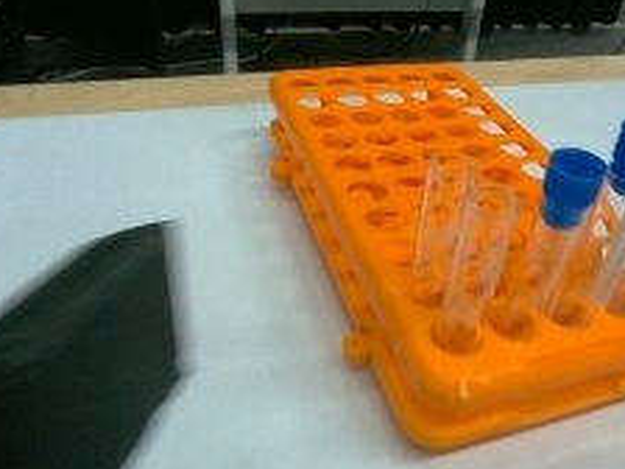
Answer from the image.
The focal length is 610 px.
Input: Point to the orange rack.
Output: 397,305
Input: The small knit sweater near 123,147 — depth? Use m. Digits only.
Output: Small knit sweater not found
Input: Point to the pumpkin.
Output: Can't see any pumpkin
